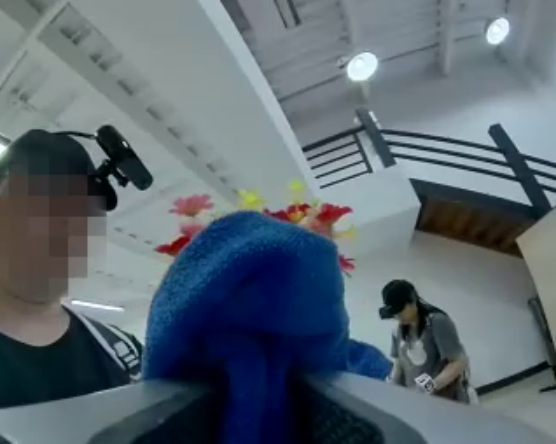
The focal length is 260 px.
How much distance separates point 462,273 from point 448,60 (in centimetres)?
438.6

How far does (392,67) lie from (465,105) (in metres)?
1.718

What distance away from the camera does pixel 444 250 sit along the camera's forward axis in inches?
152.30

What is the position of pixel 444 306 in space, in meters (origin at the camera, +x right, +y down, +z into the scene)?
(2.570, 1.260, 3.569)

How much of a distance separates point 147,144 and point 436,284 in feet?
13.865

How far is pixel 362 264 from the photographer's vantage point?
13.949ft

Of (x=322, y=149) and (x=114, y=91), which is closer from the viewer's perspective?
(x=114, y=91)

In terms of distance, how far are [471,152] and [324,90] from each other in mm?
3286

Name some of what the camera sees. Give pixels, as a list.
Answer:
- cloth (238, 320)

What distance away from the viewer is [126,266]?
371.4 centimetres

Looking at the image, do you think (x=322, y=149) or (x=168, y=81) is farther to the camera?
(x=322, y=149)

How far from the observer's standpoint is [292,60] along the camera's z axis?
470.4 cm

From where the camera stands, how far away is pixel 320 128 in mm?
5598

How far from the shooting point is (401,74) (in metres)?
5.254

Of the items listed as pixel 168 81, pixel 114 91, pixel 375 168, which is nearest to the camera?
pixel 168 81

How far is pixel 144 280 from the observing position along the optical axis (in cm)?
433.6

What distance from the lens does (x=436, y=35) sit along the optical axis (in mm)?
4424

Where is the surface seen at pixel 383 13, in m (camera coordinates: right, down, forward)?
(1.970, -3.847, 4.029)
